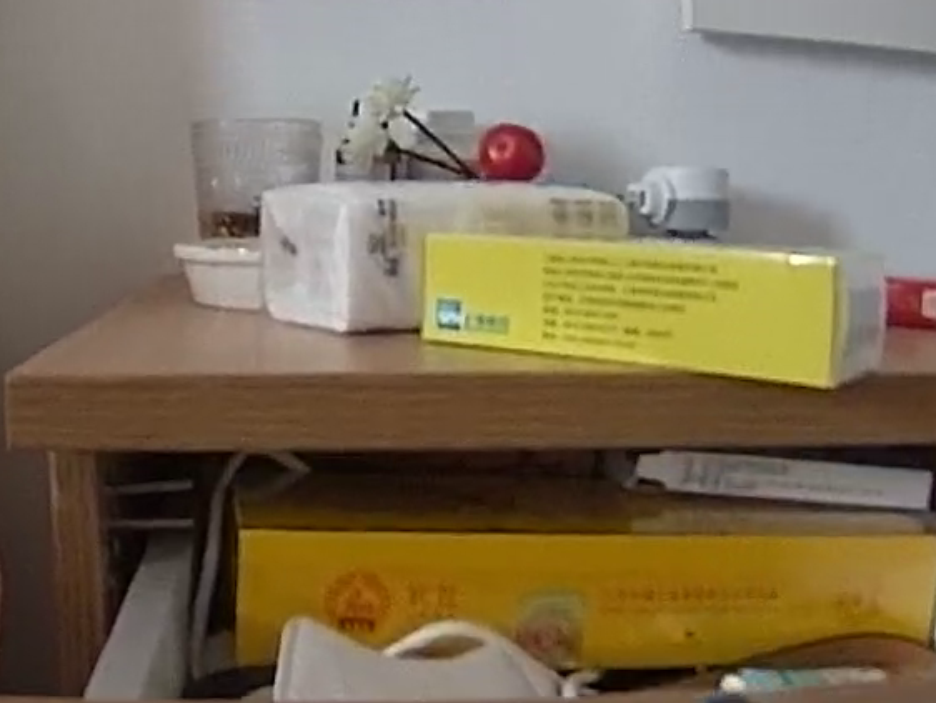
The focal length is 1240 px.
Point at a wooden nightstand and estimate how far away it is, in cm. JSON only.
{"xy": [160, 373], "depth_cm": 39.0}
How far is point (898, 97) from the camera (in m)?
0.830
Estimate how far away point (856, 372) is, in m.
0.372
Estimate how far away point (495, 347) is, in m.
0.439
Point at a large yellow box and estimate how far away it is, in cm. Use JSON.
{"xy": [688, 307], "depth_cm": 38.4}
